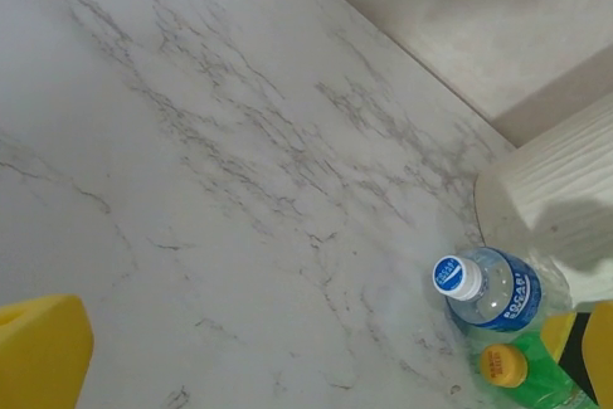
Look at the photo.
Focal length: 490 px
If the blue-capped bottle located at x=491, y=288 were pushed sideways toward the image's nearest edge, would it go left or right?

Right

If I tell the robot to shift its gripper rightward in the camera frame, will that help it reach the green bottle located at x=519, y=366?

Yes

